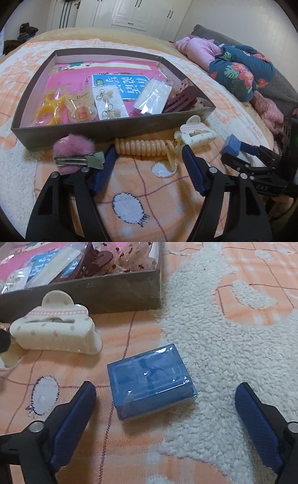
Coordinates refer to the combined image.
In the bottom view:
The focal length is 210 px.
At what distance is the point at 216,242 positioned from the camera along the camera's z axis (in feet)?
0.73

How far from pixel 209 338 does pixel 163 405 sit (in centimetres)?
6.4

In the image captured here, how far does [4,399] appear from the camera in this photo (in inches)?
5.10

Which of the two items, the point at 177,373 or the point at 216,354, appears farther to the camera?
the point at 216,354

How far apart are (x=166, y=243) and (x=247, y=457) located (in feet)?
0.82

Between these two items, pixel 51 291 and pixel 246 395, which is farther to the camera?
pixel 51 291

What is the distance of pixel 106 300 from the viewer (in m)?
0.16

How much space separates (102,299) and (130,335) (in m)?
0.04

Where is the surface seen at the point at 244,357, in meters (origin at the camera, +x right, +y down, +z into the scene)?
(0.063, -0.002, 0.127)

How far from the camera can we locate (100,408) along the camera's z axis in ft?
0.41

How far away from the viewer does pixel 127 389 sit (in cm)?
10.3

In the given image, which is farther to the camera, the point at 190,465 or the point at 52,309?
the point at 52,309

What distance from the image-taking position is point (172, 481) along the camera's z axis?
0.09 metres

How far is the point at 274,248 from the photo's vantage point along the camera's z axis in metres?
0.21

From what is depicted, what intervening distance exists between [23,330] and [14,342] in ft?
0.07

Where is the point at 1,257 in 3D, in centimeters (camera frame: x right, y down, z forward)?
(-28.6, -18.0, 27.4)

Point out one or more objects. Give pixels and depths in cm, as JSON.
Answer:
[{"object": "blue case", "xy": [151, 380], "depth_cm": 10.3}, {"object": "blanket", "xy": [284, 319], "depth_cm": 14.2}]

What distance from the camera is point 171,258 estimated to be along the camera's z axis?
0.684ft
